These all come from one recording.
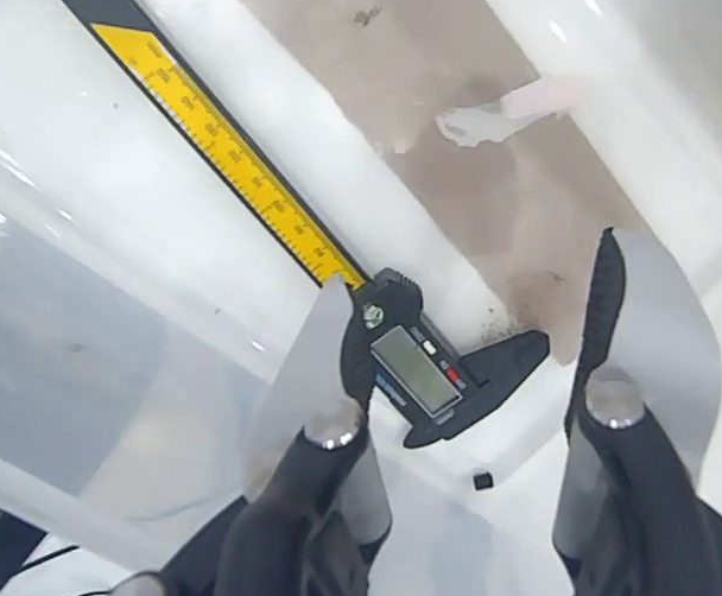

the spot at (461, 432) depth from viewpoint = 22.5 centimetres.
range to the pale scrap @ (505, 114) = 18.8 centimetres.
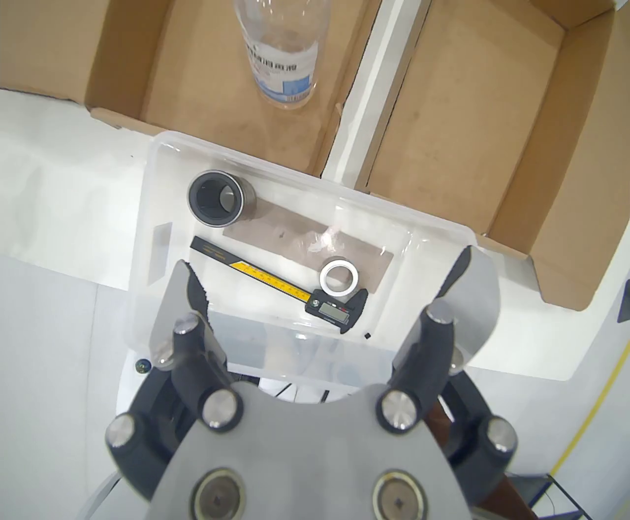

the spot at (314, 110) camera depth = 26.4 centimetres.
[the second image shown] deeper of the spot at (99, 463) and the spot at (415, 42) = The spot at (99, 463).
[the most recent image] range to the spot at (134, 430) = 6.4 centimetres.
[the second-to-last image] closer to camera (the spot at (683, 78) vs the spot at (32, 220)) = The spot at (683, 78).
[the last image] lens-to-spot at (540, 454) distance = 156.8 centimetres.
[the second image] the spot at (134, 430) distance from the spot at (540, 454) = 275.0 centimetres.
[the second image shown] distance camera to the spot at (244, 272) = 29.2 centimetres.
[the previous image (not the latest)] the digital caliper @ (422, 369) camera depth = 21.1 centimetres.
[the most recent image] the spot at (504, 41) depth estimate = 26.3 centimetres.
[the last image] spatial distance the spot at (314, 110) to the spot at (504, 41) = 25.5 centimetres.
